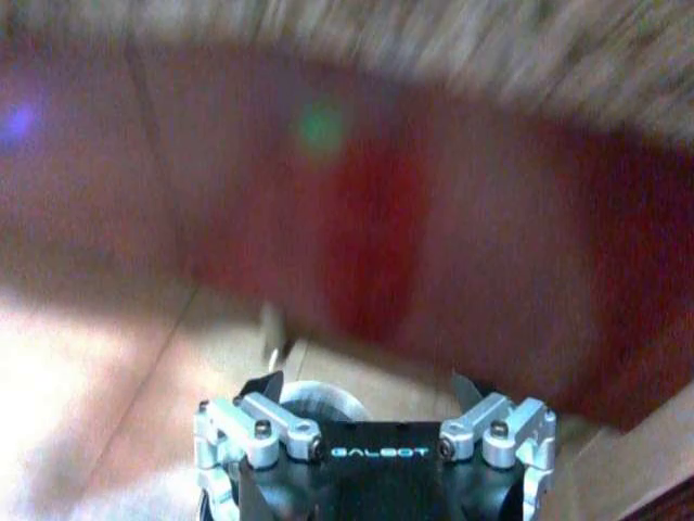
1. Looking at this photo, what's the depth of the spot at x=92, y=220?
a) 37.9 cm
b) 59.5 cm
b) 59.5 cm
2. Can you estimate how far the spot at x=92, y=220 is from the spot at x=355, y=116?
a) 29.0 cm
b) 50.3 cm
b) 50.3 cm
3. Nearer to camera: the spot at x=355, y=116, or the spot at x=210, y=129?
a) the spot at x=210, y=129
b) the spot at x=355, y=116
b) the spot at x=355, y=116
